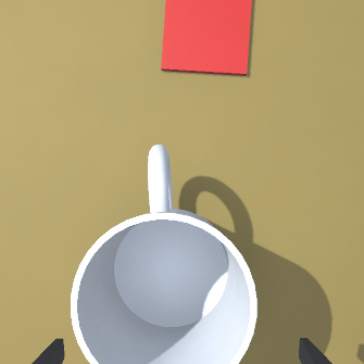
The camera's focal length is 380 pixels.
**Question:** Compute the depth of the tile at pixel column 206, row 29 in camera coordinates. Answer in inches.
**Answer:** 10.3

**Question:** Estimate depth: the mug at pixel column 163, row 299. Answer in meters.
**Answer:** 0.253

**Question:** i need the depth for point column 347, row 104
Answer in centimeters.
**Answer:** 26.4

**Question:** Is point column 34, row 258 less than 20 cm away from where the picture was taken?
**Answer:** no

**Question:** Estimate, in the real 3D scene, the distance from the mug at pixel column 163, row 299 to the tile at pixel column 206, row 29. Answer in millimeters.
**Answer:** 186

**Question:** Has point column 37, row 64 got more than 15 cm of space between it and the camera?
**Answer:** yes

